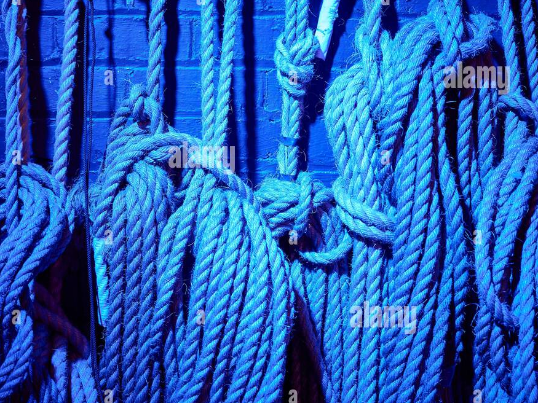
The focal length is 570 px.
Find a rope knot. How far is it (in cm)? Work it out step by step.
Location: (295, 62)
Endpoints: (291, 96), (306, 29)
Size in pixels = √((306 - 291)² + (96 - 29)²) = 69 px
Physical size ≈ 7.6 cm
Distance from the camera = focal length × physical size / size in pixels = 570 × 7.6 / 69 = 62.8 cm
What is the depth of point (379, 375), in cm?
61.1
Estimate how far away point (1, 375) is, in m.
0.580
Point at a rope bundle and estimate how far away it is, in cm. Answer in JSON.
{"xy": [6, 263], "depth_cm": 58.3}
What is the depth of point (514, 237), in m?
0.606
